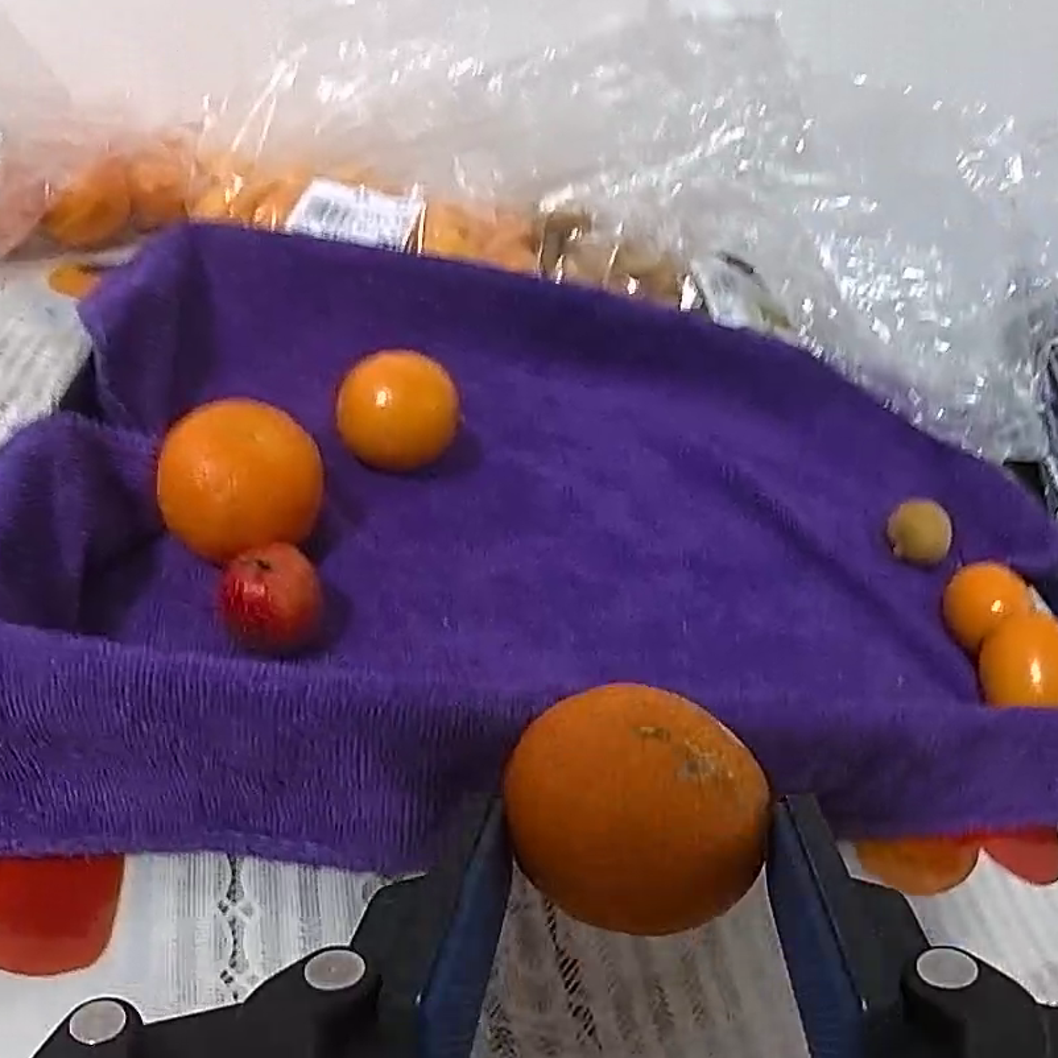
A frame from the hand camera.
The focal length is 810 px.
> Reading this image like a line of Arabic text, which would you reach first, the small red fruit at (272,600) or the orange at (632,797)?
the orange
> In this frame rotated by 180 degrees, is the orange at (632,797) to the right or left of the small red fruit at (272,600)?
left
